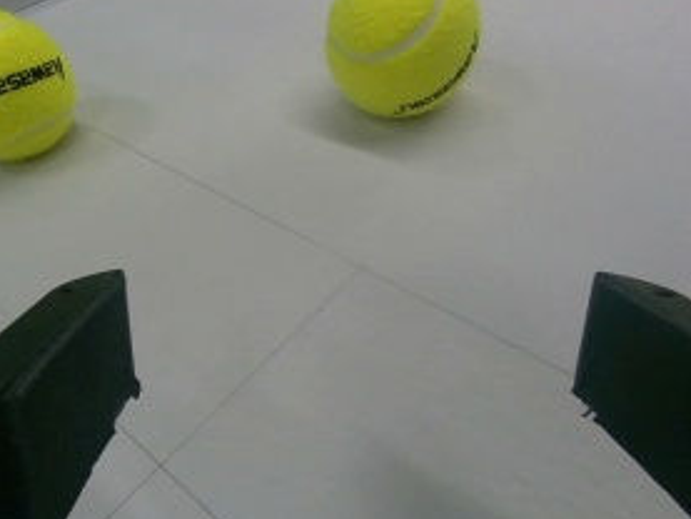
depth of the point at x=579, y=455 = 14.5 cm
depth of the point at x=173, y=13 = 37.2 cm
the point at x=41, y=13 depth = 38.8 cm
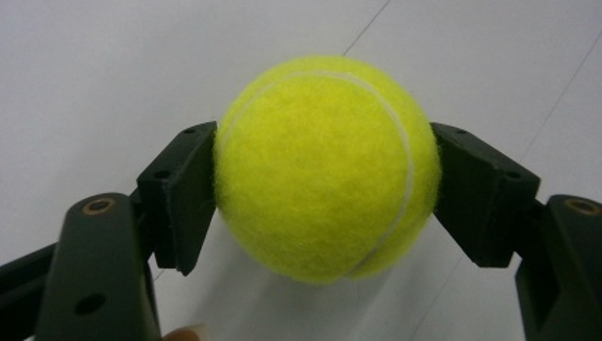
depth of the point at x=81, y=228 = 6.6 cm
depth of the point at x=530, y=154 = 13.5 cm
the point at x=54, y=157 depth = 12.4 cm
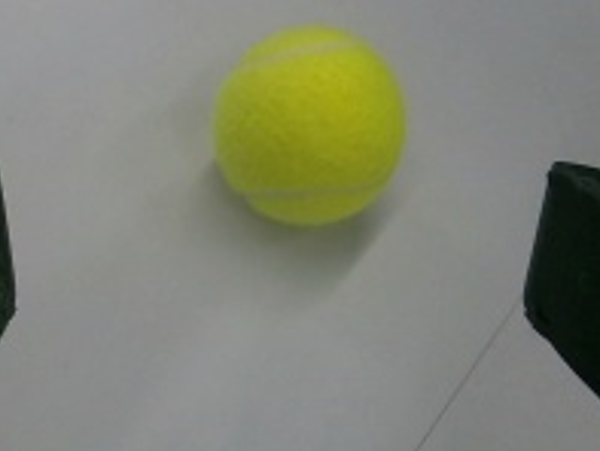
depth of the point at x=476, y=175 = 29.2 cm
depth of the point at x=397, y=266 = 25.5 cm
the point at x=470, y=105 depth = 31.5 cm
